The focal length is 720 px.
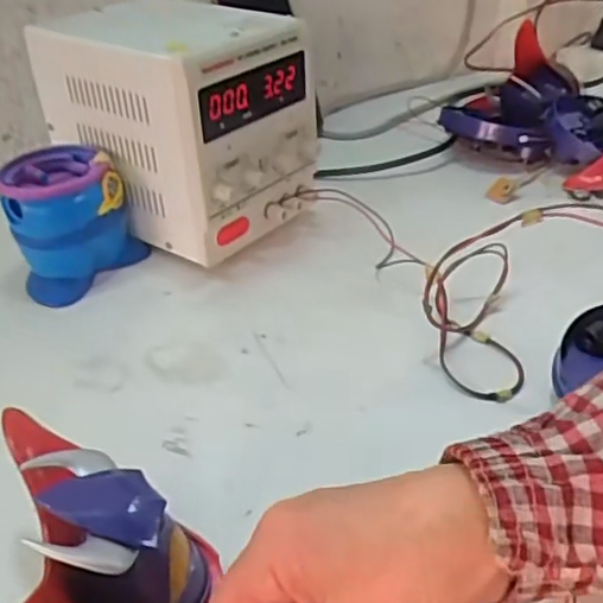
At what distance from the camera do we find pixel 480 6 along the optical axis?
92.8 centimetres

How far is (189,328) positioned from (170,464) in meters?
0.120

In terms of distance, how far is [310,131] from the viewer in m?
0.547

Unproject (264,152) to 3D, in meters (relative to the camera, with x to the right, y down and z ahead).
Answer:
(-0.027, -0.107, 0.517)

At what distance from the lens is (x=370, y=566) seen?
21.7 centimetres

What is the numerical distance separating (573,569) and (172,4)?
1.632 feet

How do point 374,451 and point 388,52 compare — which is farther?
point 388,52

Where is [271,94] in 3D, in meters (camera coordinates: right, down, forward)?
(-0.021, -0.146, 0.510)

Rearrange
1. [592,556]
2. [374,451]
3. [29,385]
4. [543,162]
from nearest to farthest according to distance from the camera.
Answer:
[592,556] → [374,451] → [29,385] → [543,162]

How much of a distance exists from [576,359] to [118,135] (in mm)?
338

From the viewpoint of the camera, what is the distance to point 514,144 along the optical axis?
0.638 meters

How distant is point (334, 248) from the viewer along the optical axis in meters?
0.554

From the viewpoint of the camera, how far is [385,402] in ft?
1.330

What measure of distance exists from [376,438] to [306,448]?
38 millimetres

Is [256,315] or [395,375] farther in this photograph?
[256,315]

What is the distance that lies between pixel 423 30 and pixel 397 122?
0.475ft

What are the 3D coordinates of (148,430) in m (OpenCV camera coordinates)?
(-0.083, 0.070, 0.392)

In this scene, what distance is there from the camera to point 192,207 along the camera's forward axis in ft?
1.637

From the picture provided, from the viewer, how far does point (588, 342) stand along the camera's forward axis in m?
0.400

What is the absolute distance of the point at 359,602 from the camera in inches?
8.50

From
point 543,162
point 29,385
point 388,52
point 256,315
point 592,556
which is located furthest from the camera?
point 388,52

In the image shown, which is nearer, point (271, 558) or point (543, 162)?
point (271, 558)

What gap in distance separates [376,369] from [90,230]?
0.722ft
